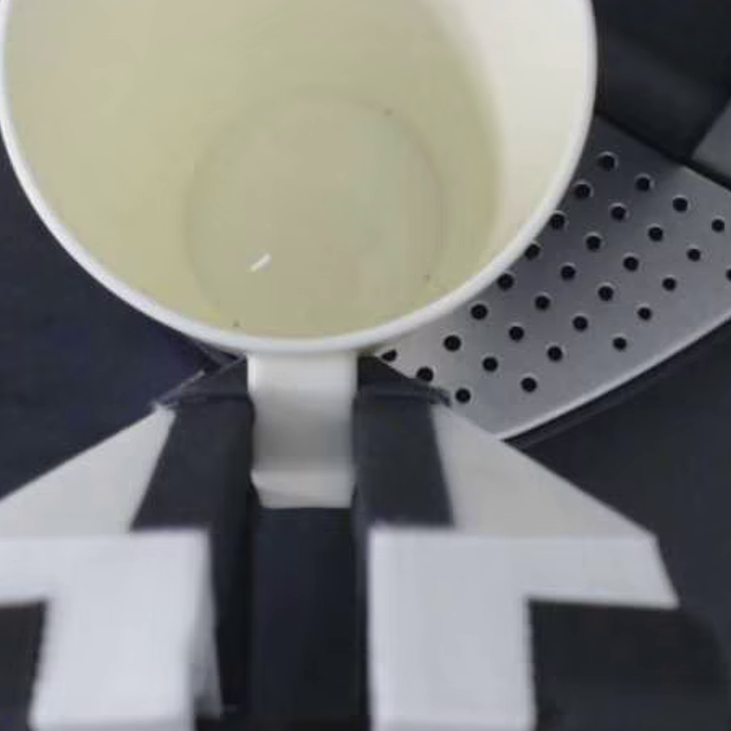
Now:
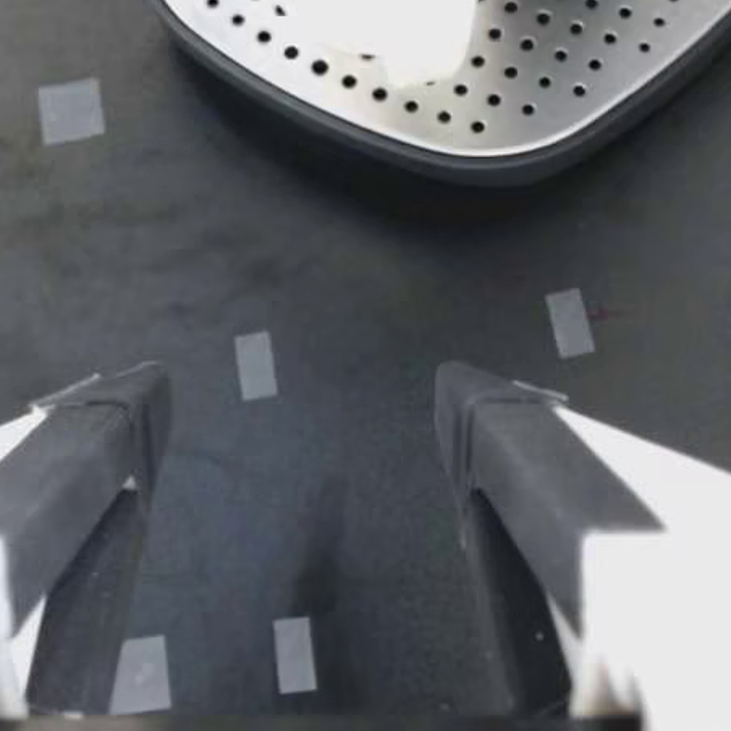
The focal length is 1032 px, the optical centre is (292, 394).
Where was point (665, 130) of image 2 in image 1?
[637, 409]
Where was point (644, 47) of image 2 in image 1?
[616, 341]
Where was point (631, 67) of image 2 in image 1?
[593, 367]
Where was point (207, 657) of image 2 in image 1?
out of view
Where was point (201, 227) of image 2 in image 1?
[79, 420]
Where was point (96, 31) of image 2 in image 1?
[7, 157]
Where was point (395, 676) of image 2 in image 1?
out of view
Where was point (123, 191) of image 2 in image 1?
[0, 360]
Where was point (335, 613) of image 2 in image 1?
out of view
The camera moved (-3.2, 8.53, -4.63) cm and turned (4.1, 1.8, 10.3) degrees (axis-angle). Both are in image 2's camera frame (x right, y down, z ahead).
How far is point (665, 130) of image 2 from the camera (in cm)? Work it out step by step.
In image 1: (637, 409)
Lens distortion: small
Corrected for the turn = (637, 409) rotated by (-4.1, -1.8, -10.3) degrees = (606, 424)
Parallax in y = 424 - 130 = 294 px
Pixels from centre = 424 - 394 = 30 px
Depth = (focal length × move down - pixels from centre × move ahead) / parallax = (1032 × 8.53 - 30 × (-4.63)) / 294 = (8802.96 - (-138.9)) / 294 = 8941.86 / 294 = 30.4 cm
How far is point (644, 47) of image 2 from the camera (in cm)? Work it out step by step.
In image 1: (616, 341)
Lens distortion: small
Corrected for the turn = (616, 341) rotated by (-4.1, -1.8, -10.3) degrees = (572, 361)
Parallax in y = 361 - 47 = 314 px
Pixels from centre = 361 - 394 = -33 px
Depth = (focal length × move down - pixels from centre × move ahead) / parallax = (1032 × 8.53 - (-33) × (-4.63)) / 314 = (8802.96 - 152.79) / 314 = 8650.17 / 314 = 27.5 cm
